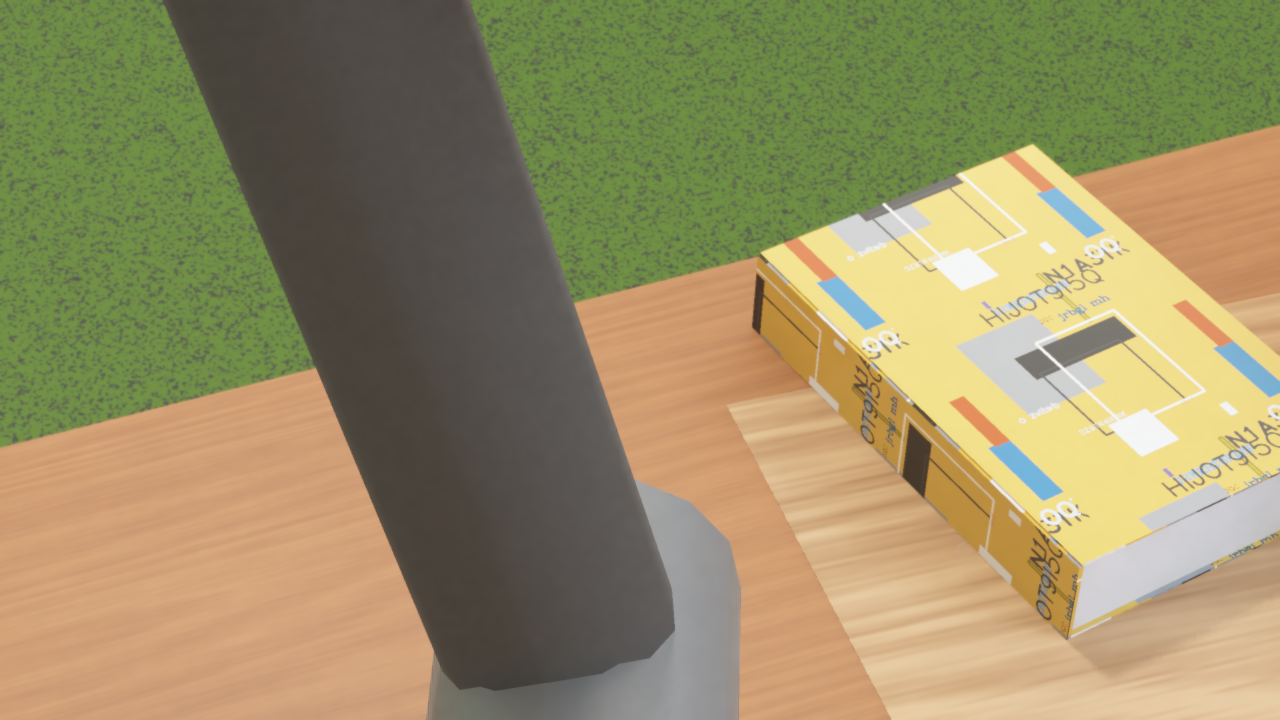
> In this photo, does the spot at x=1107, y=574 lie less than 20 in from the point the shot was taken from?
Nope.
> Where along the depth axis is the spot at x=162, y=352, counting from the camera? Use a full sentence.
The spot at x=162, y=352 has a depth from the camera of 101.5 in.
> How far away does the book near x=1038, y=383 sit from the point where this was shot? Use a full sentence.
From the viewpoint of this photo, the book near x=1038, y=383 is 44.5 in away.
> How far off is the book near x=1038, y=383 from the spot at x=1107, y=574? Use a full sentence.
The 3D distance between the spot at x=1107, y=574 and the book near x=1038, y=383 comes to 3.2 in.
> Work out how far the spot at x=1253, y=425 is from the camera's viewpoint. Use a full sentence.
The spot at x=1253, y=425 sits 44.1 in from the camera.
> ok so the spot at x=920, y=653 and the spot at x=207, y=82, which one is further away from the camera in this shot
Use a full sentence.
Between the spot at x=920, y=653 and the spot at x=207, y=82, the object deeper in the scene is the spot at x=920, y=653.
